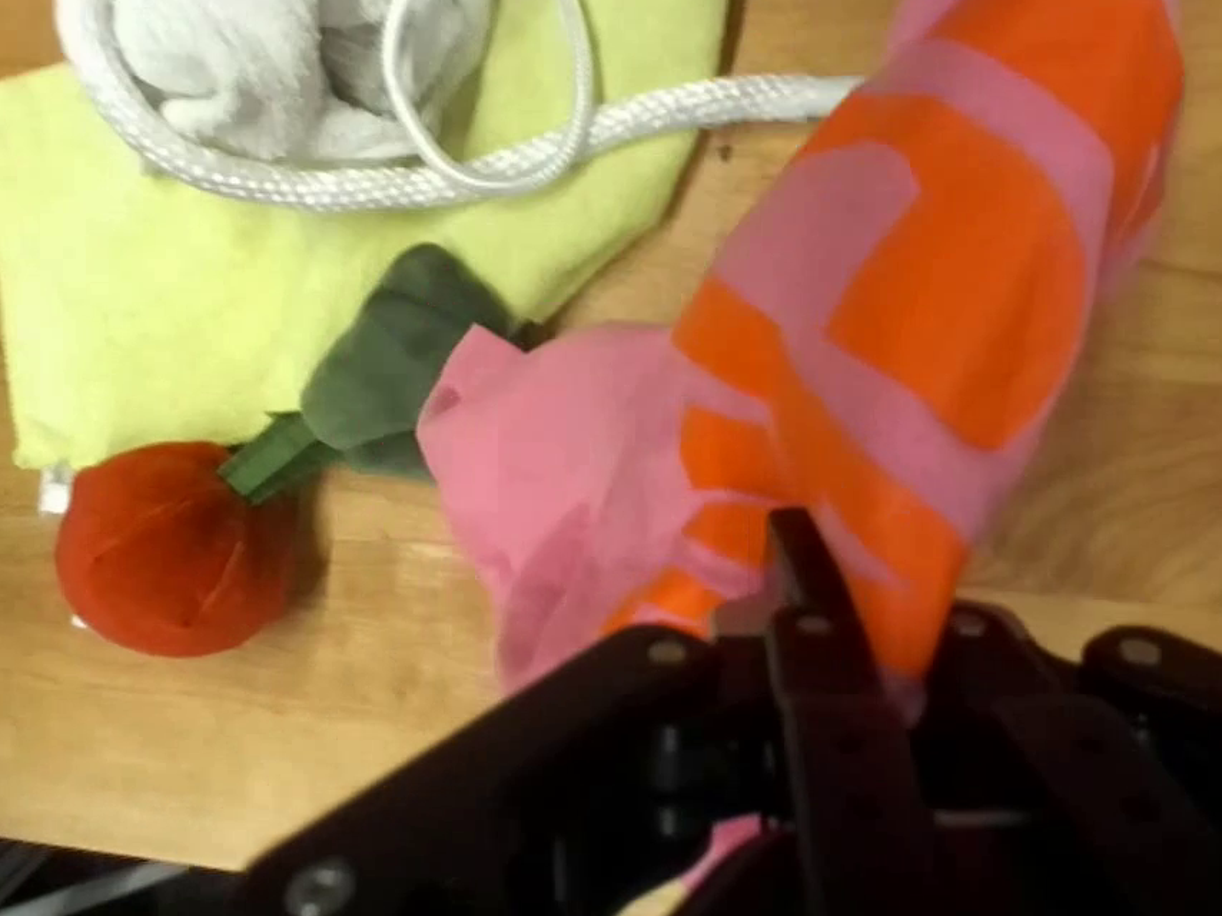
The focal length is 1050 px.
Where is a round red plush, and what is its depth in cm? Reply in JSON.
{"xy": [170, 551], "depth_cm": 35.9}
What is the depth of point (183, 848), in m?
0.453
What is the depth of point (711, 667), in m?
0.123
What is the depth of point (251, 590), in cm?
38.6
